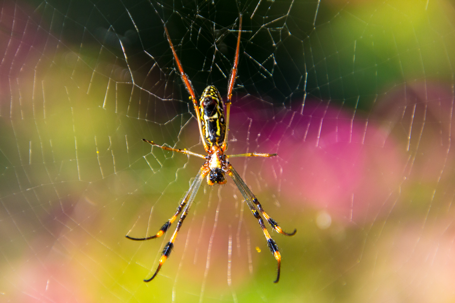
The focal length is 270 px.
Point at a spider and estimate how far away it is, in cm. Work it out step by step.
Position in the image: (215, 160)
Edge pixels: (240, 14), (275, 281)
Size in the image = sqrt((275 - 240)^2 + (281 - 14)^2) = 269 px
Physical size ≈ 9.8 cm
Depth = focal length * physical size / size in the image = 270 * 9.8 / 269 = 9.8 cm
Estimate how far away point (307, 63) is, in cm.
11.6
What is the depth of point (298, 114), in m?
0.112
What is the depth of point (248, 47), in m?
0.110
